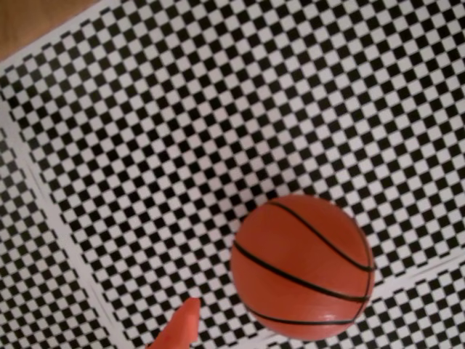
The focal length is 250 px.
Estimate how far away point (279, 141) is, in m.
0.149
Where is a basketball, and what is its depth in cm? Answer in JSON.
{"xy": [302, 265], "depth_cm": 9.4}
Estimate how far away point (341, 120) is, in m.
0.147
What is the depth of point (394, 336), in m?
0.159
